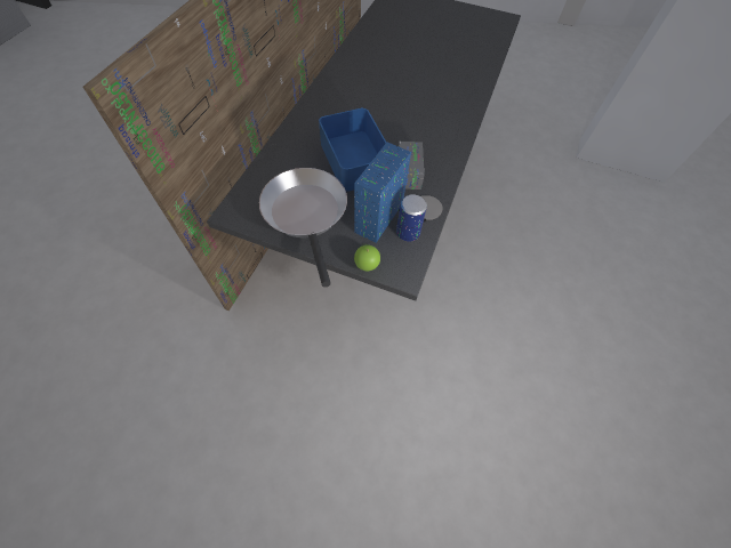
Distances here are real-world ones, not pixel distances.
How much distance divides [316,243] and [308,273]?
2.617ft

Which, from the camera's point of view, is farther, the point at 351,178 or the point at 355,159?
the point at 355,159

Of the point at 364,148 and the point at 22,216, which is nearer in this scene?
the point at 364,148

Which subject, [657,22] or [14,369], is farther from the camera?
[657,22]

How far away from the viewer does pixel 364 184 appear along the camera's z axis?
92.6cm

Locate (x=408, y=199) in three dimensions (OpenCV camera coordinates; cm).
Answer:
(10.8, -18.8, 100.5)

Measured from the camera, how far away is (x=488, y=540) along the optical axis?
1307 millimetres

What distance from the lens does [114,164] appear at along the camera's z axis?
2095 mm

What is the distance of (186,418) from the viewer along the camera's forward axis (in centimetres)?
147.1

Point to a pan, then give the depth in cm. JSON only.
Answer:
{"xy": [304, 207], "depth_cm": 113.3}

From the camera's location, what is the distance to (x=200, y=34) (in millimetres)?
1021

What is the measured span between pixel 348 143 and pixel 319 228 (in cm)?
34.8

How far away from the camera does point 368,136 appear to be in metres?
1.285

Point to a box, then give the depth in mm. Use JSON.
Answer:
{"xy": [380, 191], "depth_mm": 917}

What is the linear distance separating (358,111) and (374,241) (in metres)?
0.441

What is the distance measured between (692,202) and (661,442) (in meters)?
1.312

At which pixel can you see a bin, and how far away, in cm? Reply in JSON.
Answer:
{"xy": [350, 144], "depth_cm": 126.8}

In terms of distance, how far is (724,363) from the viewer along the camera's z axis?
1639 mm

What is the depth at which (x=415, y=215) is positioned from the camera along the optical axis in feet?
3.232

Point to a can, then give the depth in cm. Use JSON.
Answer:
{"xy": [411, 217], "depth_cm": 99.4}

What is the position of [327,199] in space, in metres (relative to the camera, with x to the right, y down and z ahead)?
(-0.110, -0.215, 1.150)
